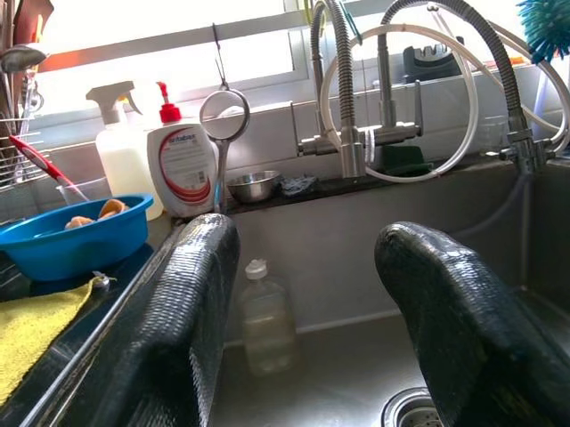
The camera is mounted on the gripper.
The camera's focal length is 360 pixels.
> Looking at the picture, what's the actual width of the utensil at column 256, row 187 in millimetres? Answer in a sentence.
The utensil at column 256, row 187 has a width of 74 millimeters.
> I'm wondering how far the bottle at column 121, row 144 is from the utensil at column 256, row 187. In millimetres, please. Reply in plain English.
Straight-line distance, the utensil at column 256, row 187 to the bottle at column 121, row 144: 206 millimeters.
> Estimate how far from the lens the bottle at column 121, row 144 is. In millimetres, please. Answer in a sentence.
In this image, the depth of the bottle at column 121, row 144 is roughly 517 millimeters.
> If I'm looking through this camera, how far away is the utensil at column 256, row 187 in millimetres? Answer in a sentence.
The camera's distance to the utensil at column 256, row 187 comes out to 517 millimeters.
